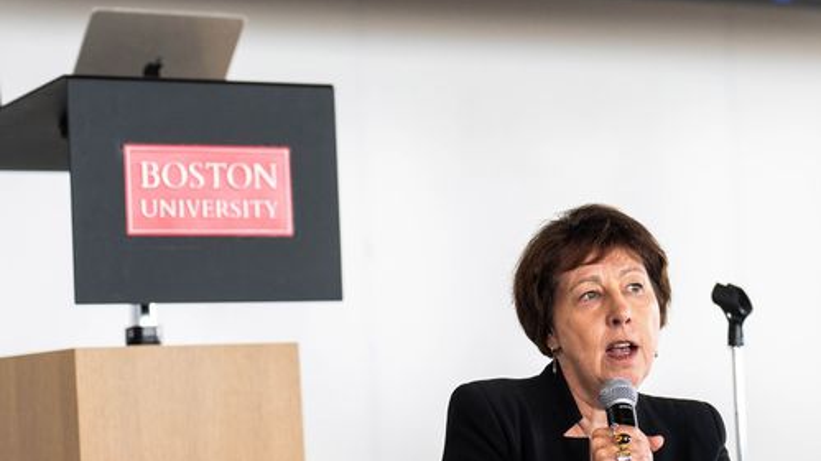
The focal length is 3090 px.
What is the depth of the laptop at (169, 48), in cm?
592.4
